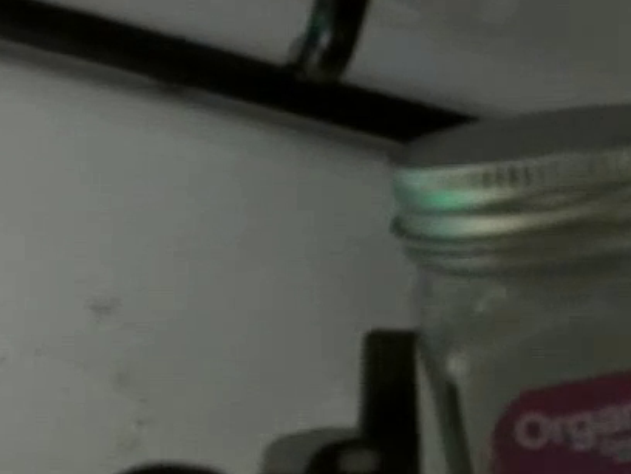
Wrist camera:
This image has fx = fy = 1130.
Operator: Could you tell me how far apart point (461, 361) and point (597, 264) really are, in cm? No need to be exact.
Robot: about 2cm
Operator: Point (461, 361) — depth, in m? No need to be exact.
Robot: about 0.14m
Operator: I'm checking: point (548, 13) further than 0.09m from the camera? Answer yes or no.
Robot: yes
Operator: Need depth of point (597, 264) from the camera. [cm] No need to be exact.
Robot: about 14cm
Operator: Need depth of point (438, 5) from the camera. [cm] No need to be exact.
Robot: about 19cm
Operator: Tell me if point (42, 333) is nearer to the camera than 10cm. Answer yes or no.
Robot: no
